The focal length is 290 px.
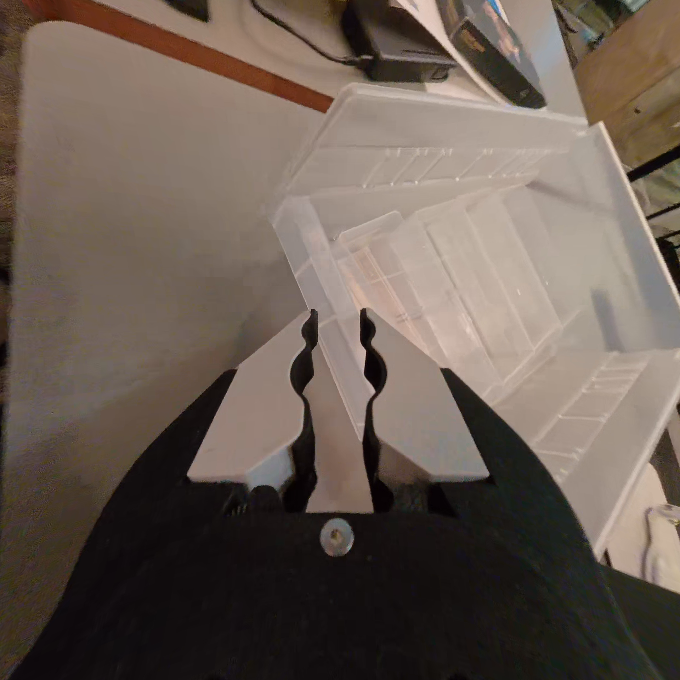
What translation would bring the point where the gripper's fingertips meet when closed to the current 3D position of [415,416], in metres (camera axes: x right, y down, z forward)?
(0.020, 0.036, -0.075)

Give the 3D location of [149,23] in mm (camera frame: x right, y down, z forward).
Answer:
(-120, -200, 181)

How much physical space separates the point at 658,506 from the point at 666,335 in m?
0.23

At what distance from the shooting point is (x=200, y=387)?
15.5 centimetres

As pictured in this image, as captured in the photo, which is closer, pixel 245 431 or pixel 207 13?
pixel 245 431

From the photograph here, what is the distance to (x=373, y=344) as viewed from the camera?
106 millimetres

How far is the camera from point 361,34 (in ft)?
0.83

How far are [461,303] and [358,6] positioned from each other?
0.27 metres

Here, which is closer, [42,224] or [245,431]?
[245,431]

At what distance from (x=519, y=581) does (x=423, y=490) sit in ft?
0.07

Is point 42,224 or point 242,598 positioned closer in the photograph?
point 242,598

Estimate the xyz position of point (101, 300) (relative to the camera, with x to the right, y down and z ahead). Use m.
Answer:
(-0.120, -0.020, 0.143)

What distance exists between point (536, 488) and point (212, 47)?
0.30 meters

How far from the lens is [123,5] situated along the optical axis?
174 millimetres

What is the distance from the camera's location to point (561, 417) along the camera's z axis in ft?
0.67

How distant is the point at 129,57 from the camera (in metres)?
0.17

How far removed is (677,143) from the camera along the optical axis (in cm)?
265.0

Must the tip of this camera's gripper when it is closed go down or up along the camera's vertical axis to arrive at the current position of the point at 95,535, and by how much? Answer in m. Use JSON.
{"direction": "down", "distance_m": 0.051}

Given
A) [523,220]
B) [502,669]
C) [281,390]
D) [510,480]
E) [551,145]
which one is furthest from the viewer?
[523,220]

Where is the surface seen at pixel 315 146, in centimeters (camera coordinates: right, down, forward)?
(-1.1, -8.4, 12.3)

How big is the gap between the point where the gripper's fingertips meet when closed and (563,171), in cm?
28.2

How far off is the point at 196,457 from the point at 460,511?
0.06m

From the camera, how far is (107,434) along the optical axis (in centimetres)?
13.4

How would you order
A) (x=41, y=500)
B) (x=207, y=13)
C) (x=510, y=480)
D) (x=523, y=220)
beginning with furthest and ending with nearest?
(x=523, y=220)
(x=207, y=13)
(x=41, y=500)
(x=510, y=480)

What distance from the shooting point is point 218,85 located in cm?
19.8

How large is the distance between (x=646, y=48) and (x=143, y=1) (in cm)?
344.5

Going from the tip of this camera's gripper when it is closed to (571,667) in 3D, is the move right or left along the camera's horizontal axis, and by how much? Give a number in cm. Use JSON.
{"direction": "right", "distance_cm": 3.0}
